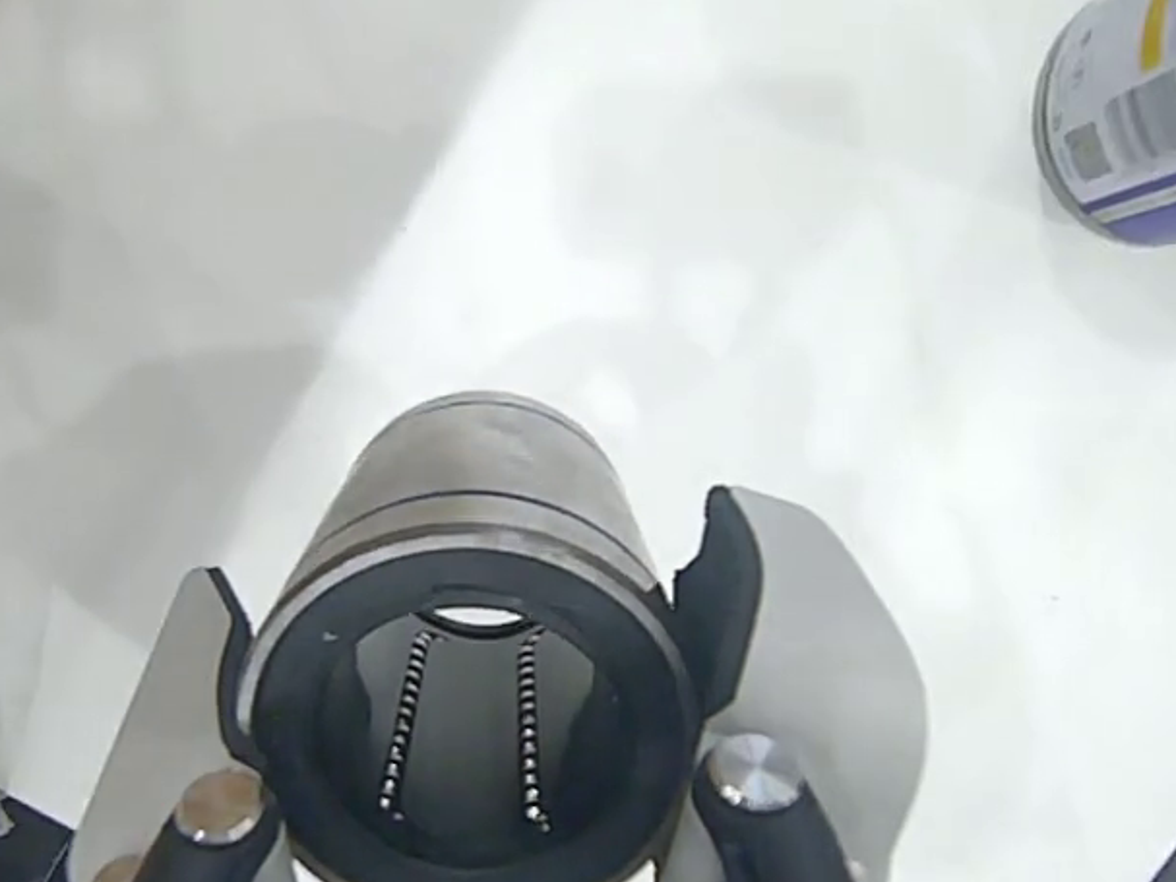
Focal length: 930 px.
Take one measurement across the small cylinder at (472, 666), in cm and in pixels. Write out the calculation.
Actual size ≈ 4.6 cm
Edge pixels: (259, 749), (661, 593)
Size in the image = √((661 - 259)² + (749 - 593)²) = 431 px
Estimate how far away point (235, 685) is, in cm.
10.4
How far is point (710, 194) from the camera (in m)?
0.227
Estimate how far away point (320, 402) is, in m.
0.239
